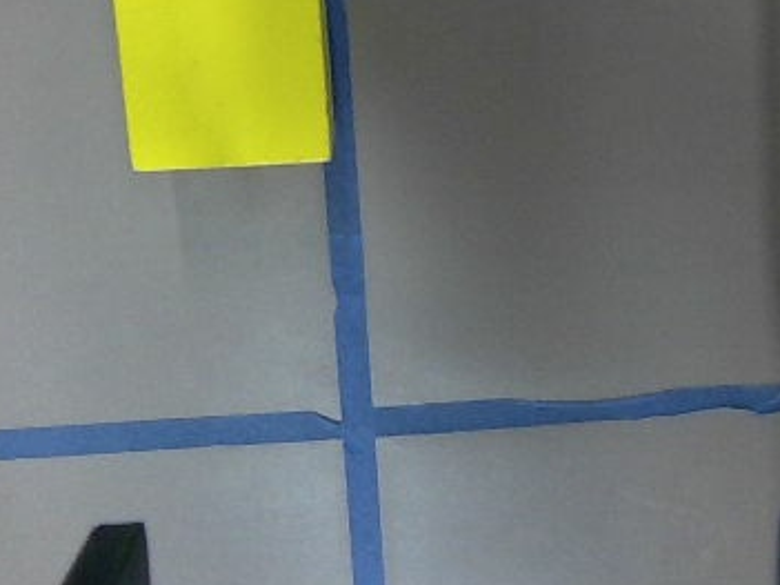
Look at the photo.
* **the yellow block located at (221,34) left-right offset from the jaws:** 5.1 cm left
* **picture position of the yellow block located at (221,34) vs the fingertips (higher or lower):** higher
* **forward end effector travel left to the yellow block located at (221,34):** 9.8 cm
